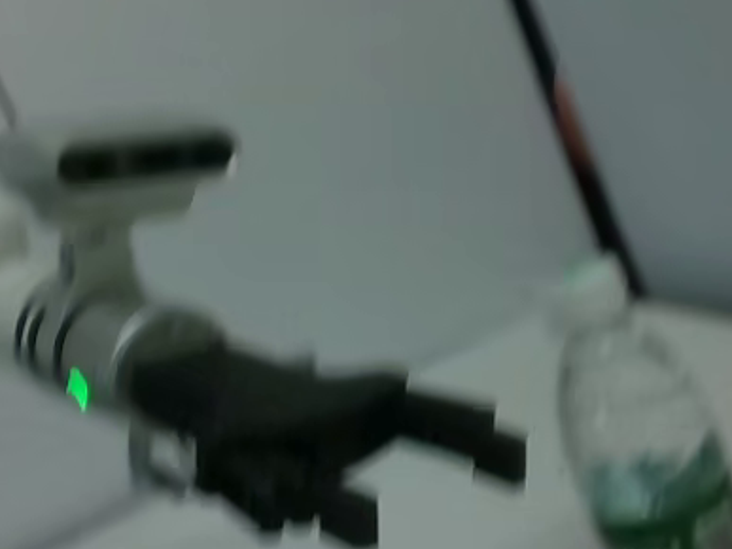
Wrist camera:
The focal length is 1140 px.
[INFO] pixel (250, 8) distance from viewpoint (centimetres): 86
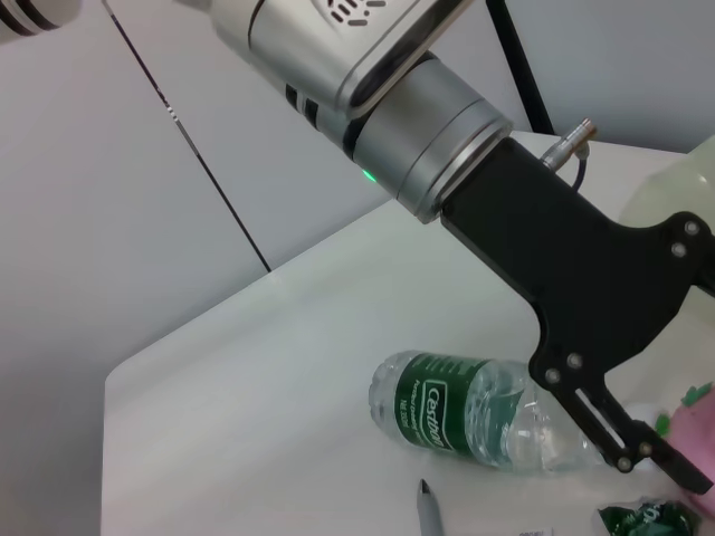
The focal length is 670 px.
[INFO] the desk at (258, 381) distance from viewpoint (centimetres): 62
